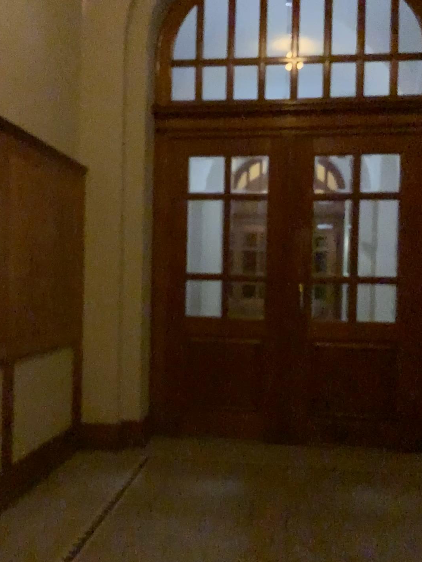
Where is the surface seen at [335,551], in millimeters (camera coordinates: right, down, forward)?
(626, 1360, 3226)

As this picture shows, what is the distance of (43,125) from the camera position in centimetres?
436

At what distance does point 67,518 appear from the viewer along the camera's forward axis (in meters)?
3.51

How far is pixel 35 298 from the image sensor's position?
4.13m

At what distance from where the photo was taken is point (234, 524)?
352 cm

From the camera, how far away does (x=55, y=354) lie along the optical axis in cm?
462

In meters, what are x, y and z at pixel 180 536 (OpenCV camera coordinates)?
(-0.16, 1.34, 3.33)

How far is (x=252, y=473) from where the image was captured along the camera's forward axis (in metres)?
4.45

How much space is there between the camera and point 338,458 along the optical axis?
4.88m

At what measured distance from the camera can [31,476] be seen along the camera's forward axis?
4111 mm

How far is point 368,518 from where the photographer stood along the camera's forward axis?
12.1ft
